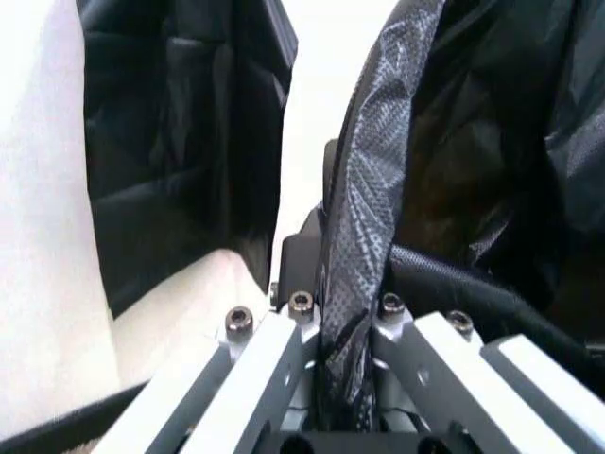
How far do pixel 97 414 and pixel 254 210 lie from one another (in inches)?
13.51

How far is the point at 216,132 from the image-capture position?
442 millimetres

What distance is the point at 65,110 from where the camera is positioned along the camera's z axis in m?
0.326

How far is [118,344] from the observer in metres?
0.467

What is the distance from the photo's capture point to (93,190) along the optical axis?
326 millimetres

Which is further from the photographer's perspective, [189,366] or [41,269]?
[41,269]

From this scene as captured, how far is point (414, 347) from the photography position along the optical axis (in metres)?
0.079

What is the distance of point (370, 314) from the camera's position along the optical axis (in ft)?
0.293

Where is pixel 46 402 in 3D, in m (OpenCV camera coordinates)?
(-0.359, 0.185, 0.427)

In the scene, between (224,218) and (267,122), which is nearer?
(267,122)

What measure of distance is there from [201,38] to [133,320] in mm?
327

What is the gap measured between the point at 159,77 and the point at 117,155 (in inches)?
3.23

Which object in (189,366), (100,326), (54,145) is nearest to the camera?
(189,366)

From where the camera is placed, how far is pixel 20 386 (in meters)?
0.400

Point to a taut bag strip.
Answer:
(364,199)

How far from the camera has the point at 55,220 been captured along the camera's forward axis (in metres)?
0.355

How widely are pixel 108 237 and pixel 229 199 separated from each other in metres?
0.181

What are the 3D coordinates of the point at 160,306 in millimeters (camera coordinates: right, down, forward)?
(-226, 95, 488)
